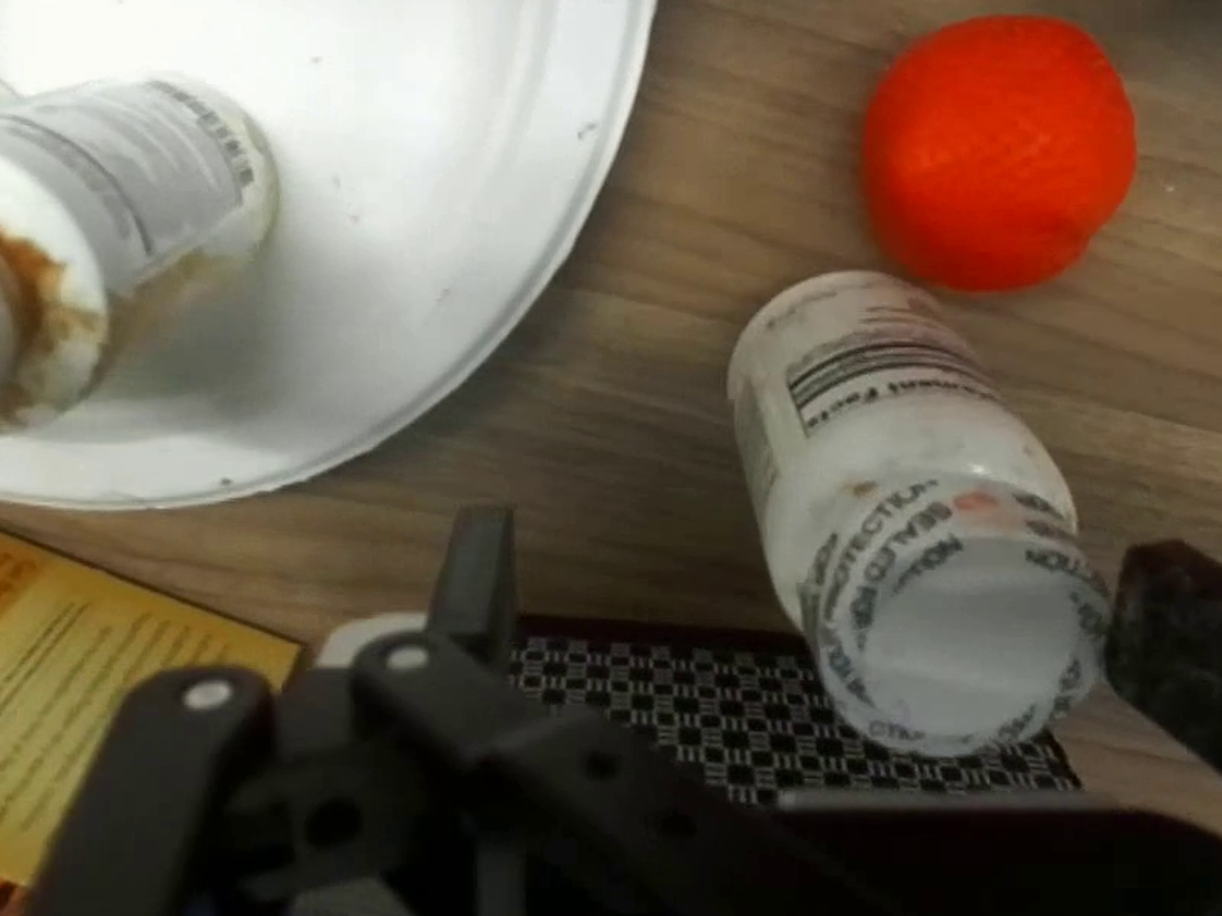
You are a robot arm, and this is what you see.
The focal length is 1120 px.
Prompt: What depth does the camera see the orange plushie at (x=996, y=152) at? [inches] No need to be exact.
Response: About 7 inches from the camera.

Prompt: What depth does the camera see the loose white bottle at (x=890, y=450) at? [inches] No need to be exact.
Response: About 6 inches from the camera.

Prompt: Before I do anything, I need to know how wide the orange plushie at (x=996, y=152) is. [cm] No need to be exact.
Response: Around 4 centimetres, I'd say.

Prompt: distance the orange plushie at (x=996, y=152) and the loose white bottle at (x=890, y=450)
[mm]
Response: Roughly 51 millimetres in a straight line.

